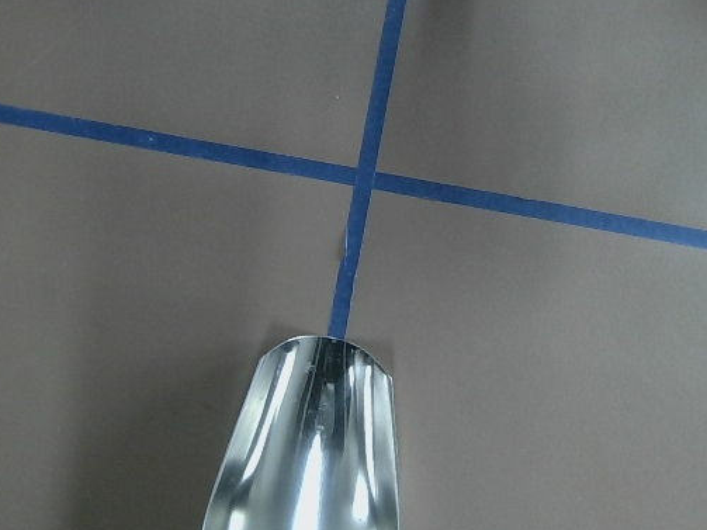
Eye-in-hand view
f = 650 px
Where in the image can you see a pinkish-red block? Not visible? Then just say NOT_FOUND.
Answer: NOT_FOUND
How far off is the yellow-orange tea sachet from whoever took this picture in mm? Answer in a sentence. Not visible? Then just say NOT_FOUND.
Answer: NOT_FOUND
